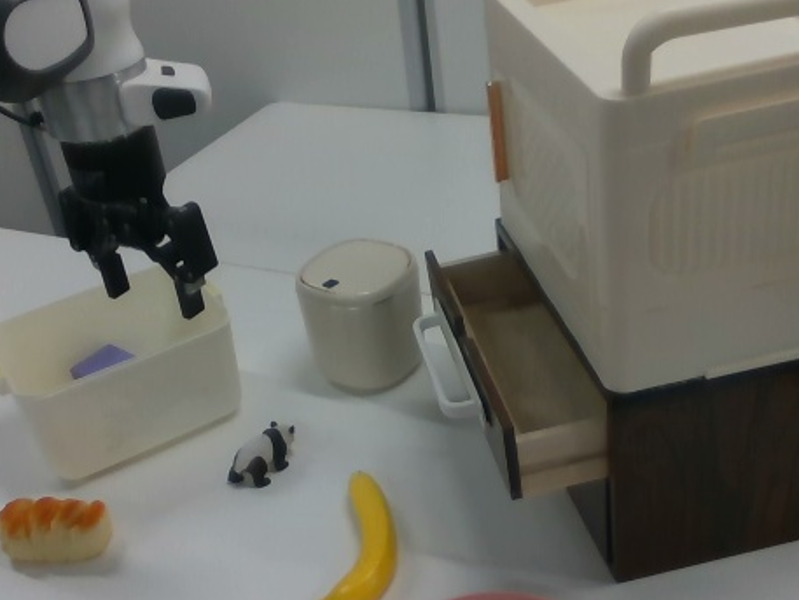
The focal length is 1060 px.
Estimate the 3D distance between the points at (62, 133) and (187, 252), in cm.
13.1
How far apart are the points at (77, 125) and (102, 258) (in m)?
0.159
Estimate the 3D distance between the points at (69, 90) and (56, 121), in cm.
3.2
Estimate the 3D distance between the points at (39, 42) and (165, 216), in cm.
18.6
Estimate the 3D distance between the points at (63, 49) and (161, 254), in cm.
19.8
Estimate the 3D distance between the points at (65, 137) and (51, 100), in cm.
2.9
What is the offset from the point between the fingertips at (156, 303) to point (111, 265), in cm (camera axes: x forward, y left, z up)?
0.4, 4.1, 3.4
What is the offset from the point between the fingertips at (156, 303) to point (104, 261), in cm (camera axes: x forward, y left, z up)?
-0.2, 4.6, 3.7
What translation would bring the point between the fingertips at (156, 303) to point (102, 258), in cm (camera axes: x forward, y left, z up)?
-0.5, 4.7, 4.0
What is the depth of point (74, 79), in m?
0.788
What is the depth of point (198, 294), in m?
0.899
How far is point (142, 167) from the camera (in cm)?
84.2
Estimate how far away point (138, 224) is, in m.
0.873
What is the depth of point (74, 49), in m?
0.734
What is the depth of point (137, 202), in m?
0.859
